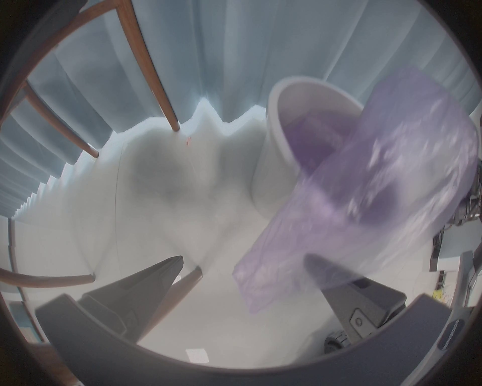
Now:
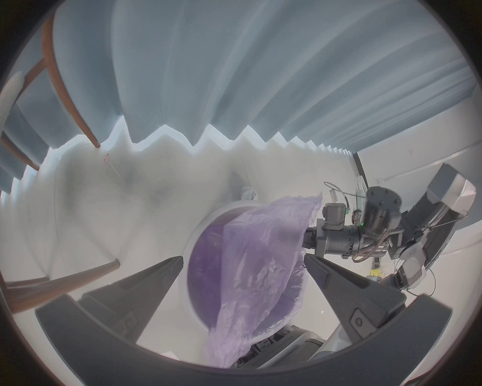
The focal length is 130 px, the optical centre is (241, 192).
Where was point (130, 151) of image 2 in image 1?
[218, 134]
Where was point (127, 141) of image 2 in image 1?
[214, 122]
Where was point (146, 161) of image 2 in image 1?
[239, 146]
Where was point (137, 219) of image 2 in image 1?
[232, 215]
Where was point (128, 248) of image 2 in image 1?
[216, 253]
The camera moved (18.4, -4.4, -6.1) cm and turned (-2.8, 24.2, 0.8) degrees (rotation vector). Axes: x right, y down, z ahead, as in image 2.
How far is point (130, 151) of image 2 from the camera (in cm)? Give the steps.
Same point in image 1: (218, 134)
Lens distortion: too large to triangulate
Depth ≈ 37.7 cm
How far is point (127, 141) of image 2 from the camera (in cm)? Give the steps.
Same point in image 1: (214, 122)
Lens distortion: too large to triangulate
Depth ≈ 37.6 cm
